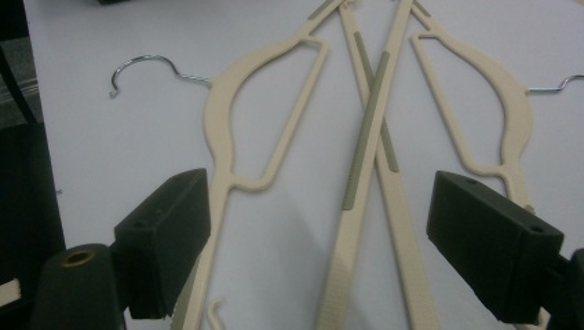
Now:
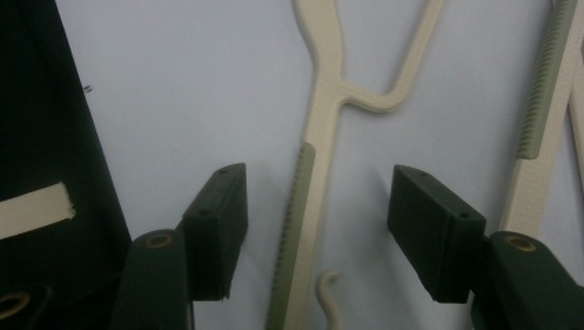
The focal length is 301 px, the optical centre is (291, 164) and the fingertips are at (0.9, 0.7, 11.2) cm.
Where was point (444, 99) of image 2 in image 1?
[297, 179]
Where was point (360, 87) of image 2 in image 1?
[242, 176]
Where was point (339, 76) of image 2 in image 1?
[229, 171]
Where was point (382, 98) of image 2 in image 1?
[257, 182]
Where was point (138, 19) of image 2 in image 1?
[101, 144]
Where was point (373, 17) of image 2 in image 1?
[254, 133]
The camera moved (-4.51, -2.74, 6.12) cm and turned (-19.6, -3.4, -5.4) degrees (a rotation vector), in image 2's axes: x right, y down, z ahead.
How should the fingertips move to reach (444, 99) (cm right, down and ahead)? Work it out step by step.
In image 1: (297, 179)
Lens distortion: small
With the camera's turn undone = (297, 179) rotated by (19.6, 3.4, 5.4) degrees = (319, 75)
Shift in x = 319 - 444 = -125 px
Pixels from centre = 319 - 291 = 28 px
Depth = (focal length * move right - pixels from centre * move ahead) / shift = (301 * (-4.51) - 28 * 6.12) / (-125) = (-1357.51 - 171.36) / (-125) = -1528.87 / (-125) = 12.2 cm
Right of the camera = (x - centre x) * depth / focal length = (444 - 291) * 12.2 / 301 = 6.2 cm
Down from the camera = (y - centre y) * depth / focal length = (99 - 164) * 12.2 / 301 = -2.6 cm
From the fingertips = (right, down, depth) - fingertips = (6.2, -2.6, 12.2) - (0.9, 0.7, 11.2) = (5.3, -3.3, 1.0) cm
Between the fingers? no
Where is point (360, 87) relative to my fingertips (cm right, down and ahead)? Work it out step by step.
In image 1: (242, 176)
Lens distortion: small
With the camera's turn undone = (242, 176) rotated by (19.6, 3.4, 5.4) degrees = (262, 66)
Shift in x = 262 - 360 = -98 px
Pixels from centre = 262 - 291 = -29 px
Depth = (focal length * move right - pixels from centre * move ahead) / shift = (301 * (-4.51) - (-29) * 6.12) / (-98) = (-1357.51 - (-177.48)) / (-98) = -1180.03 / (-98) = 12.0 cm
Right of the camera = (x - centre x) * depth / focal length = (360 - 291) * 12.0 / 301 = 2.8 cm
Down from the camera = (y - centre y) * depth / focal length = (87 - 164) * 12.0 / 301 = -3.1 cm
From the fingertips = (right, down, depth) - fingertips = (2.8, -3.1, 12.0) - (0.9, 0.7, 11.2) = (1.9, -3.8, 0.8) cm
Between the fingers? no
